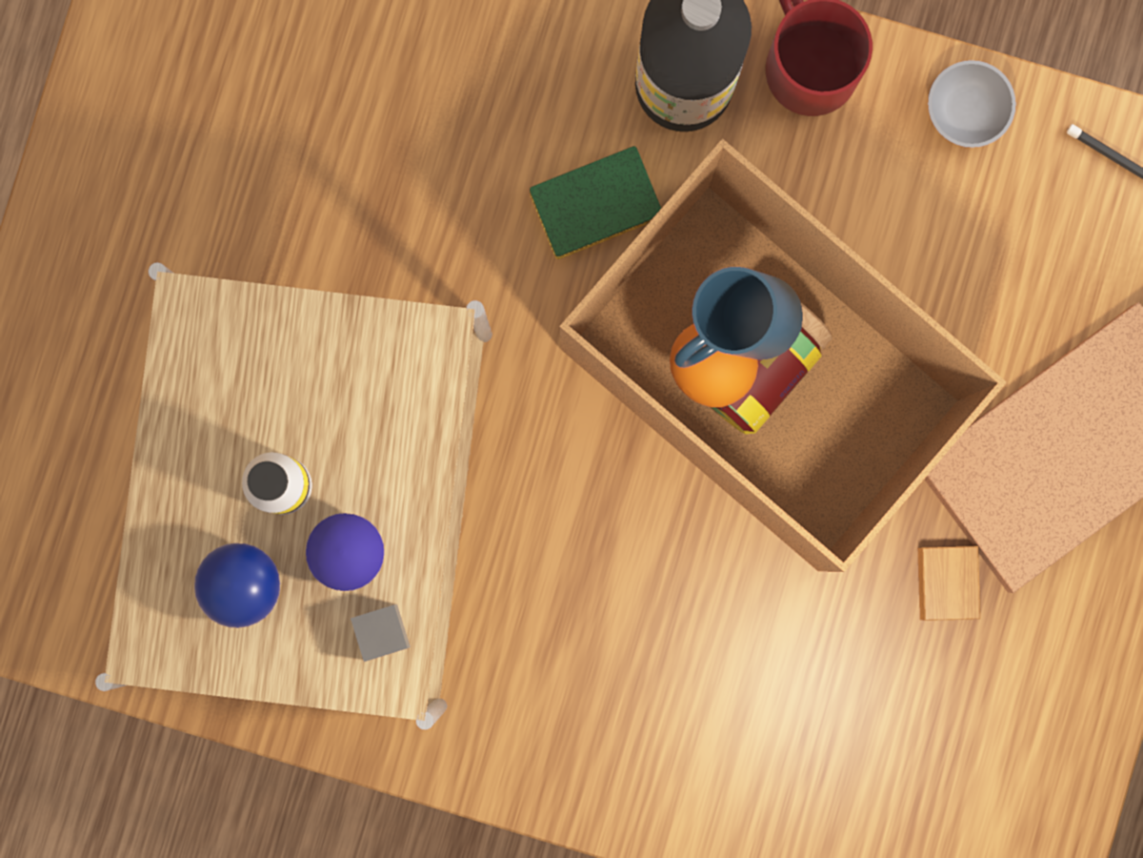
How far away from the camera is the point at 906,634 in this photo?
2.265 m

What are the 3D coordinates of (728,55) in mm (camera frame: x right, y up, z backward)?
(124, 296, -2041)

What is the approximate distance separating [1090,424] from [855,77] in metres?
0.370

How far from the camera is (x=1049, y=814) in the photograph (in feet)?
7.402

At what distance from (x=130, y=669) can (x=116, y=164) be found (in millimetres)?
494

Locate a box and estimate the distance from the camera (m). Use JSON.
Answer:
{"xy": [1052, 457], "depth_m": 2.240}

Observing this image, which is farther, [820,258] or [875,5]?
[875,5]

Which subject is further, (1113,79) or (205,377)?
(1113,79)

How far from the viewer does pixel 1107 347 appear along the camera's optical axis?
7.367 ft

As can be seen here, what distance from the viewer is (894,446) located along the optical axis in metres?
2.271

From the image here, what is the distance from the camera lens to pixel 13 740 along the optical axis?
3050 millimetres

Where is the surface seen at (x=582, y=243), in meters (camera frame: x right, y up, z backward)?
(0.010, 0.163, -2.258)

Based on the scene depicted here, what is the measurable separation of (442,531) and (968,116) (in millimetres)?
626

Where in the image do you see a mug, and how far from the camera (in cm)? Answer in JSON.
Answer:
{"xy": [742, 316], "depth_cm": 212.9}

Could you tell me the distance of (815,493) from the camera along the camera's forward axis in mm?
2269

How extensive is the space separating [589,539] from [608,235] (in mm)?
267

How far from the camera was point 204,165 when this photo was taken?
228.8 centimetres

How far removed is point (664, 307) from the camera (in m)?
2.278
